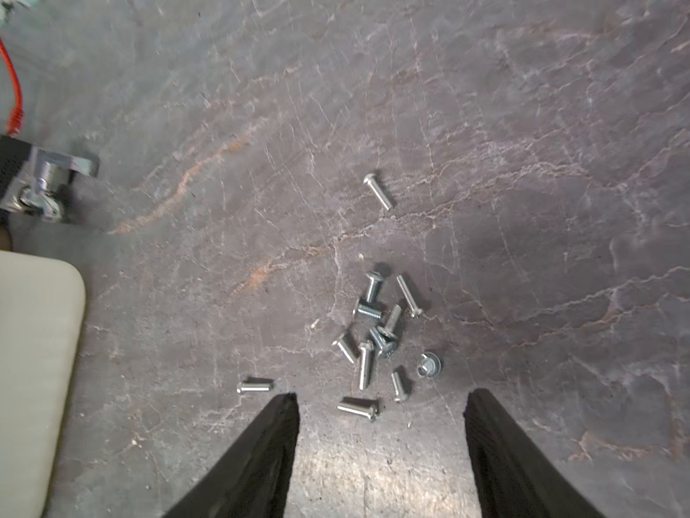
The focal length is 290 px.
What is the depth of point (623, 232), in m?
0.127
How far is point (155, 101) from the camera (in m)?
0.275
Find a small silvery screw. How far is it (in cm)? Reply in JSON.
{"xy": [371, 180], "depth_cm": 17.0}
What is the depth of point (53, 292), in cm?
23.9
